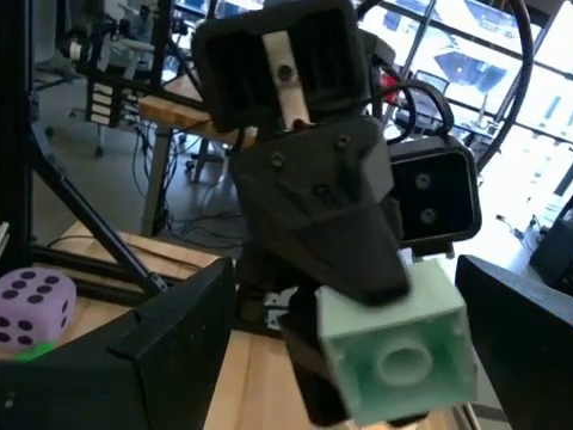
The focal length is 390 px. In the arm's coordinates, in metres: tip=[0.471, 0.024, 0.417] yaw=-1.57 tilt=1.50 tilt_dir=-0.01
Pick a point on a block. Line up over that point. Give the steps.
Block: at (399, 341)
Going straight down, the gripper lands at: (355, 279)
Gap right in the image ≈ 0.006 m
Gap up in the image ≈ -0.028 m
Image right, in the arm's axes = (cos(yaw), sin(yaw)) = (cos(-1.57), sin(-1.57)) = (0.001, -1.000)
Image up, in the arm's axes = (-sin(yaw), cos(yaw)) = (1.000, 0.001)
Move = gap right · image right + gap up · image up = 0.006 · (0.001, -1.000) + (-0.028) · (1.000, 0.001) = (-0.028, -0.006) m
New position = tip + move = (0.471, 0.024) + (-0.028, -0.006) = (0.443, 0.018) m
Distance to move = √((-0.028)² + (-0.006)²) = 0.029 m
Lined up before moving (within 0.02 m)? 0.029 ≥ 0.02, so no
